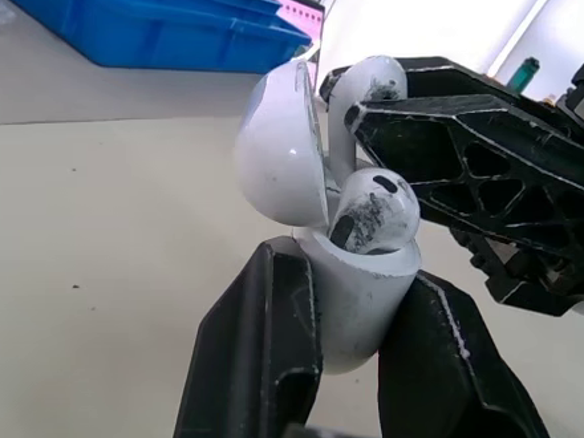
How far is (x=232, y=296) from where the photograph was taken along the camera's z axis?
7.5 centimetres

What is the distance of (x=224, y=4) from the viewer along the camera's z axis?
1.704 ft

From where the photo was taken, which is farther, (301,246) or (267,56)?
(267,56)

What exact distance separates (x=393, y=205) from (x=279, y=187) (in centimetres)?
1.7

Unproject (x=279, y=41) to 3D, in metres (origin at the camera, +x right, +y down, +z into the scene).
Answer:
(-0.015, -0.210, 0.637)

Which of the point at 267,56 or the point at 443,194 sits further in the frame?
the point at 267,56

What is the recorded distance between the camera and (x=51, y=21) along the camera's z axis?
17.09 inches

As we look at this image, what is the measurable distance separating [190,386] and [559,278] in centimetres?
9.9

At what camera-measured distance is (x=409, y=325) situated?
7.9cm

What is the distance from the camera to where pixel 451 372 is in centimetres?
6.6

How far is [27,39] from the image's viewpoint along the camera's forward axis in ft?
1.342

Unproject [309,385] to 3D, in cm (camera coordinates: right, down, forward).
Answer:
(0.2, 2.0, 6.1)

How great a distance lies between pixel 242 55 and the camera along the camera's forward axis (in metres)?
0.585

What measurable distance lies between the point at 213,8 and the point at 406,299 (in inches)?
18.76

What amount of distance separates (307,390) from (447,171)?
5.5 cm

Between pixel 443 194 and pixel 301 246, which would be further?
pixel 443 194

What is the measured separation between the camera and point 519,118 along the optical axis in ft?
0.326

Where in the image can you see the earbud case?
(357, 284)
